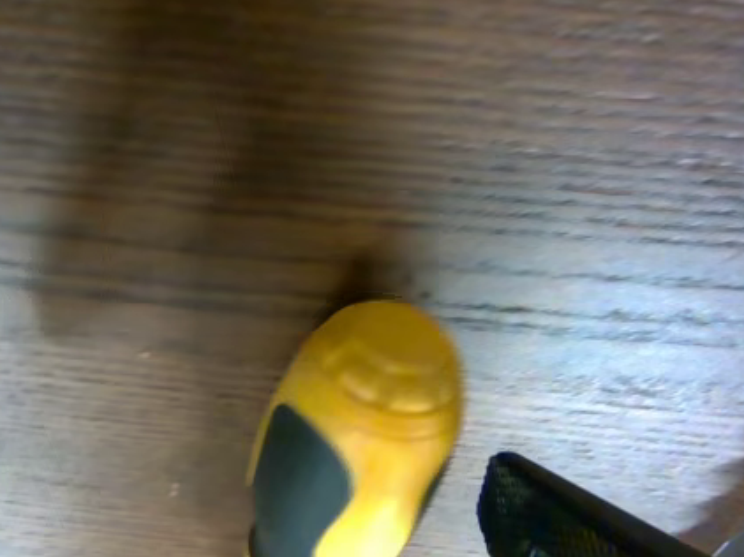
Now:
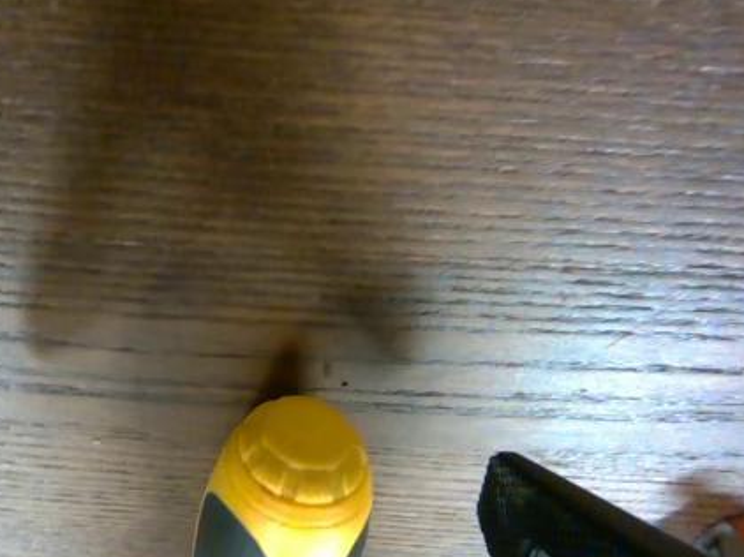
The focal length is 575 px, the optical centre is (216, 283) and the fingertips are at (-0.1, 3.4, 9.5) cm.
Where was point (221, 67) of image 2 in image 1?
out of view
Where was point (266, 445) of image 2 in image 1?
[356, 349]
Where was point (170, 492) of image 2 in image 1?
[219, 413]
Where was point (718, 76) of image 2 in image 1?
out of view
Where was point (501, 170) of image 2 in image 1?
[642, 40]
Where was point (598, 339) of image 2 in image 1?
[717, 251]
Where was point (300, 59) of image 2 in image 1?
out of view
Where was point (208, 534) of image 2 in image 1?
[276, 448]
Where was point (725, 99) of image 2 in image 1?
out of view
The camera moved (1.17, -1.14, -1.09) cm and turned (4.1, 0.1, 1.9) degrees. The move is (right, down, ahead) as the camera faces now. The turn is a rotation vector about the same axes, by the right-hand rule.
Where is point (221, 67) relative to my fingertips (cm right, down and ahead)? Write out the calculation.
Match in image 1: out of view, so can't triangulate
Estimated depth ≈ 8.7 cm
Right of the camera = (x - centre x) · depth / focal length = (221 - 216) · 8.7 / 575 = 0.1 cm
Down from the camera = (y - centre y) · depth / focal length = (67 - 283) · 8.7 / 575 = -3.3 cm
Offset = (right, down, depth) - fingertips = (0.1, -3.3, 8.7) - (-0.1, 3.4, 9.5) = (0.2, -6.7, -0.8) cm
Between the fingers? no
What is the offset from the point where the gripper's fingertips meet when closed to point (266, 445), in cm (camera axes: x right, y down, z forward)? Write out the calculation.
Match in image 1: (356, 349)
Lens distortion: small
Corrected for the turn = (356, 349) rotated by (-4.1, -0.1, -1.9) degrees = (359, 386)
Parallax in x = 359 - 266 = 93 px
Pixels from centre = 359 - 216 = 143 px
Depth = (focal length · move right - pixels from centre · move ahead) / parallax = (575 · 1.17 - 143 · (-1.09)) / 93 = (672.75 - (-155.87)) / 93 = 828.62 / 93 = 8.9 cm
Right of the camera = (x - centre x) · depth / focal length = (266 - 216) · 8.9 / 575 = 0.8 cm
Down from the camera = (y - centre y) · depth / focal length = (445 - 283) · 8.9 / 575 = 2.5 cm
Offset = (right, down, depth) - fingertips = (0.8, 2.5, 8.9) - (-0.1, 3.4, 9.5) = (0.9, -0.9, -0.6) cm
Between the fingers? maybe
